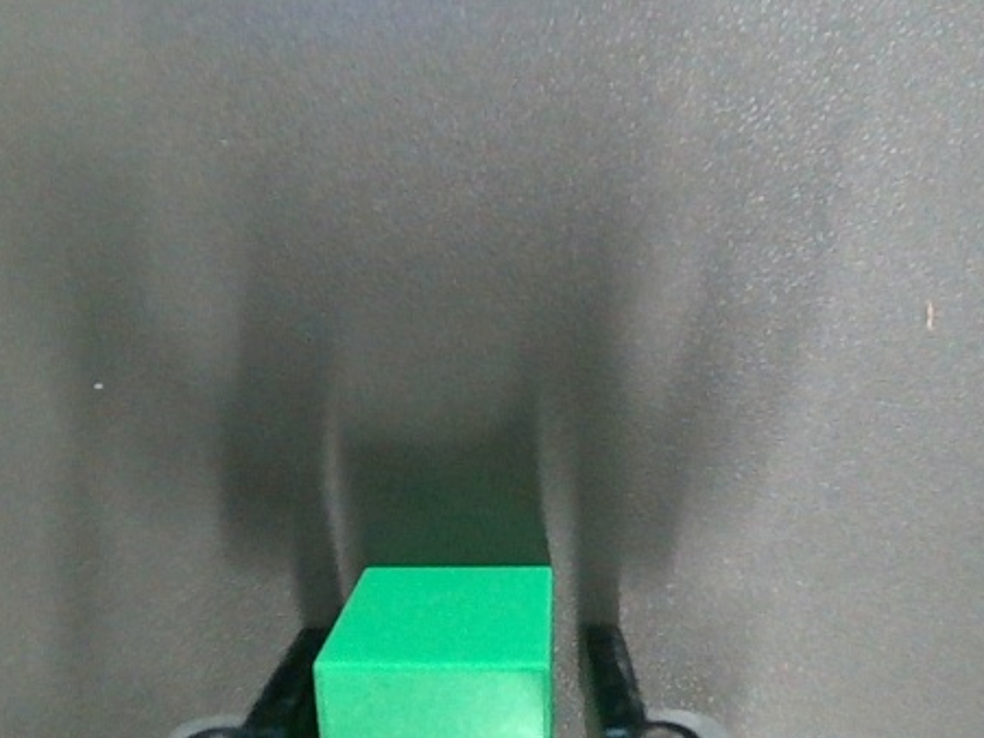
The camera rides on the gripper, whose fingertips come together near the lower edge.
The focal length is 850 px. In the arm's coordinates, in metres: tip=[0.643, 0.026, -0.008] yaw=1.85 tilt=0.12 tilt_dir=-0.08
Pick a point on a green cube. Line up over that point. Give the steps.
Green cube: at (433, 667)
Where the gripper would land: (462, 711)
Gap right in the picture ≈ 0.001 m
Gap up in the picture ≈ 0.030 m
Picture right, in the arm's axes = (cos(yaw), sin(yaw)) = (cos(1.85), sin(1.85)) = (-0.276, 0.961)
Picture up, in the arm's axes = (-sin(yaw), cos(yaw)) = (-0.961, -0.276)
Move = gap right · picture right + gap up · picture up = 0.001 · (-0.276, 0.961) + 0.030 · (-0.961, -0.276) = (-0.029, -0.007) m
Goal = tip + move = (0.643, 0.026) + (-0.029, -0.007) = (0.614, 0.019) m
Length of the move = √((-0.029)² + (-0.007)²) = 0.030 m
Lined up already (within 0.02 m)? 0.030 ≥ 0.02, so no
